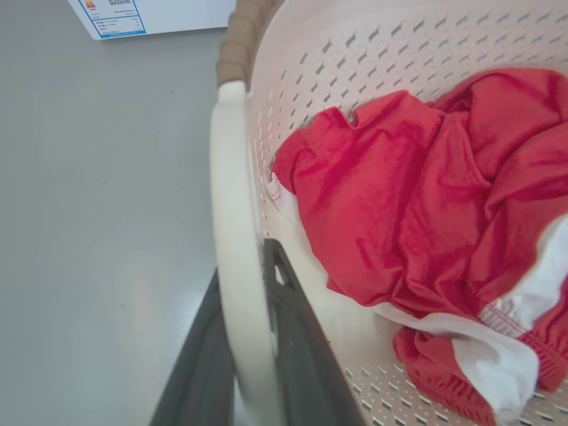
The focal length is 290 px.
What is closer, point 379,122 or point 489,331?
point 489,331

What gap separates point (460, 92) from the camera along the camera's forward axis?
0.791 ft

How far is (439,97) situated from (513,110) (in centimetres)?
5.3

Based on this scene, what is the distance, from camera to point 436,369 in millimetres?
173

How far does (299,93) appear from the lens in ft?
0.628

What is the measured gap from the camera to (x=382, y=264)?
0.227 metres

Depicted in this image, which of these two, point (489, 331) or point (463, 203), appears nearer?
point (489, 331)

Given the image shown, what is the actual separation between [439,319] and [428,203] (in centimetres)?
8.8

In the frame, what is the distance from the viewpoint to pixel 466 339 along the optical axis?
0.554 feet

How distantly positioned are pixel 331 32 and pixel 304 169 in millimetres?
88

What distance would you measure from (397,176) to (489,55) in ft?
0.338

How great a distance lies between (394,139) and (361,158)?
32 mm

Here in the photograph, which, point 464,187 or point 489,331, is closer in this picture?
point 489,331

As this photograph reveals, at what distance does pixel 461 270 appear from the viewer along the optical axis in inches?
8.34

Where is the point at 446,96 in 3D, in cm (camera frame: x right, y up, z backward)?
(13.2, 9.5, -24.7)

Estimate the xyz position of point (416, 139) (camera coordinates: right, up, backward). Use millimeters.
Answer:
(106, 59, -244)

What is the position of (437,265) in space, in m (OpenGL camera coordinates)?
(0.113, -0.039, -0.221)

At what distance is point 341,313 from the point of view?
8.75 inches

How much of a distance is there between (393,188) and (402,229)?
0.034 metres

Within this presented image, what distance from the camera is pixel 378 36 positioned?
185mm

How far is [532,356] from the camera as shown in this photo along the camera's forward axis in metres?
0.152
